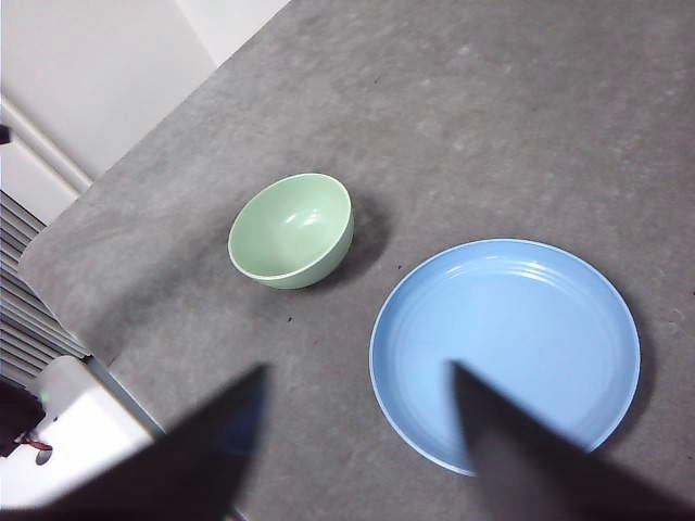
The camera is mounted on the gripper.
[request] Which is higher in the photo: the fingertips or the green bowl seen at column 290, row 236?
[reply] the green bowl seen at column 290, row 236
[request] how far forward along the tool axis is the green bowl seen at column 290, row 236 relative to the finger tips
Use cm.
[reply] 42.6 cm
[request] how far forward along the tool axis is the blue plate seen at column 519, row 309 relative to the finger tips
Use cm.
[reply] 26.3 cm
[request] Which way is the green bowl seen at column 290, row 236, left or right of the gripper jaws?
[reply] left
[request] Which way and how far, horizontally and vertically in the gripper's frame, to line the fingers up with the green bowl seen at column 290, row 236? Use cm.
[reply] left by 7.5 cm, down by 10.6 cm
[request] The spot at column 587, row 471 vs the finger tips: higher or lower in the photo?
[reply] lower
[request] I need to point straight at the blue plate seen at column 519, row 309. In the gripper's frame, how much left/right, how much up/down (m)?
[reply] right by 0.136 m, down by 0.116 m
